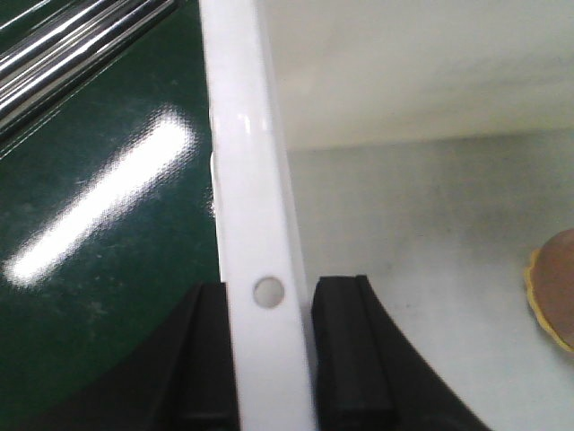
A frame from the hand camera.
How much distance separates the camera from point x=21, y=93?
36.6 centimeters
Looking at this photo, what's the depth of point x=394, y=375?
7.5 centimeters
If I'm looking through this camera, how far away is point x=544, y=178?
34.6 centimeters
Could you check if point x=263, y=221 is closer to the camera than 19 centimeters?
yes
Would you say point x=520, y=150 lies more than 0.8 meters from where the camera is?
no
